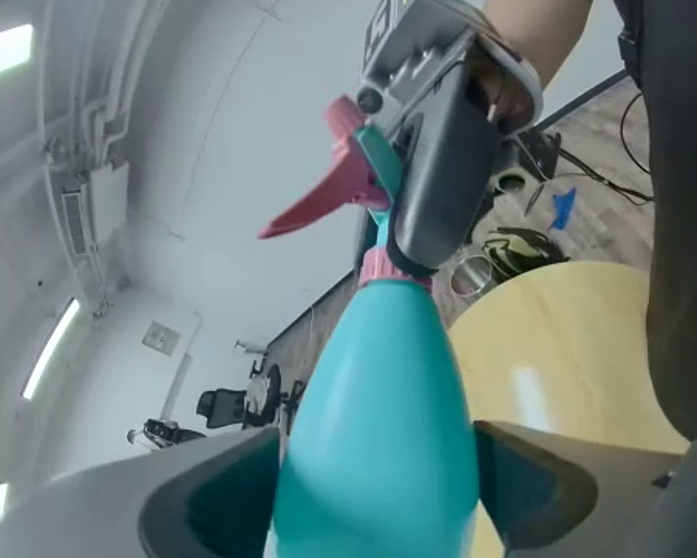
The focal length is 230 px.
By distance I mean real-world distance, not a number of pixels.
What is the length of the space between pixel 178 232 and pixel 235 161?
4.961 ft

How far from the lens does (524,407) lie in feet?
1.035

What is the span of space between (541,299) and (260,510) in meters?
0.547

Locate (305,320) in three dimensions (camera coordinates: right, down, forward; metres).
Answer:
(-0.761, 0.718, 4.019)

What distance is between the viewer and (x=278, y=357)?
4252 millimetres

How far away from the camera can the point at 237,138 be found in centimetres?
214.1

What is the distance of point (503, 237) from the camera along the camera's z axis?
0.993m

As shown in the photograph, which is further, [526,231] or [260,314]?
[260,314]

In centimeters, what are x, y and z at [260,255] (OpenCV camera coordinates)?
(-122.8, -33.4, 323.0)

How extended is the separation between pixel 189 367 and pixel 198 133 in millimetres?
3996

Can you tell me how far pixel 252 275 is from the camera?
3528 mm

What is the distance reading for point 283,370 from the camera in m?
3.746

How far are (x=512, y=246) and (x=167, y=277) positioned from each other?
4867 millimetres

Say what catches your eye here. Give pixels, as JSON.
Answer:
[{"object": "teal spray bottle", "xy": [374, 427]}, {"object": "pink collar", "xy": [382, 269]}]

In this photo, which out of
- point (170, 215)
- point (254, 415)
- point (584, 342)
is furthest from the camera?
point (170, 215)

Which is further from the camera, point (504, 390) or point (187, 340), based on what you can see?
point (187, 340)

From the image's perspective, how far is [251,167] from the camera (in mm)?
2363

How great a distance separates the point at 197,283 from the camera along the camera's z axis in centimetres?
376.5
